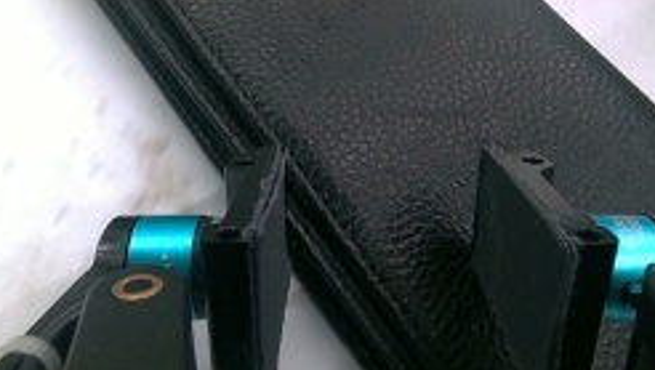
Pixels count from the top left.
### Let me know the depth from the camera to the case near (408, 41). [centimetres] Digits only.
13.9

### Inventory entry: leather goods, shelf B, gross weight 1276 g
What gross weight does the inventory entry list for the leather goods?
The entry lists a gross weight of 1276 g.

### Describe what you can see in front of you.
A black, flat item with a pebbled, leather-like surface and layered edges lies diagonally across a pale surface. My two black gripper jaws are open in the foreground, with shiny blue metallic parts on either side. The far jaw is over the black item, and the other is near its layered edge.

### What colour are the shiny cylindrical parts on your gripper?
Bright metallic blue

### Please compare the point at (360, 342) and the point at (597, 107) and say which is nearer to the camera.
point at (360, 342)

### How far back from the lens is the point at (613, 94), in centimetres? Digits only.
15.1

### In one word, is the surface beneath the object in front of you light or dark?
Light

